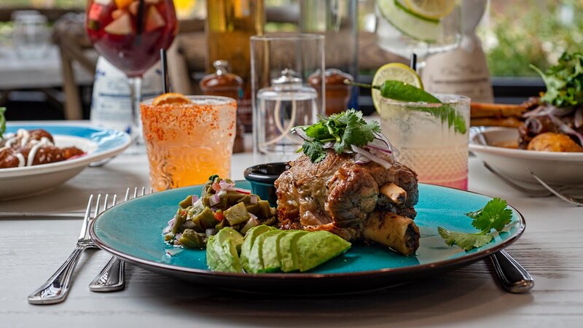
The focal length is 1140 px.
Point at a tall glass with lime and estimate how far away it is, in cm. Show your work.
Location: (423, 126)
Opposite edges: (382, 66), (467, 186)
Apparent size = √((467 - 382)² + (186 - 66)²) = 147 px
Physical size ≈ 12.7 cm
Depth = focal length · physical size / apparent size = 1140 · 12.7 / 147 = 98.5 cm
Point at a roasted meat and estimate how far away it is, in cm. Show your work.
Location: (346, 196)
Opposite edges: (278, 193), (416, 200)
Apparent size = √((416 - 278)² + (200 - 193)²) = 138 px
Physical size ≈ 9.7 cm
Depth = focal length · physical size / apparent size = 1140 · 9.7 / 138 = 80.1 cm
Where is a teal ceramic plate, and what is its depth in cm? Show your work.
Location: (341, 272)
Opposite edges: (96, 243), (510, 243)
Apparent size = 510 - 96 = 414 px
Physical size ≈ 27.8 cm
Depth = focal length · physical size / apparent size = 1140 · 27.8 / 414 = 76.6 cm
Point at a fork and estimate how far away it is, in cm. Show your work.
Location: (66, 270)
Opposite edges: (44, 303), (107, 195)
Apparent size = √((107 - 44)² + (303 - 195)²) = 125 px
Physical size ≈ 8.2 cm
Depth = focal length · physical size / apparent size = 1140 · 8.2 / 125 = 74.8 cm
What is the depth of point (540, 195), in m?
1.017
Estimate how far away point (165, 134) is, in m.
1.020
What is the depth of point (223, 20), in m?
1.409
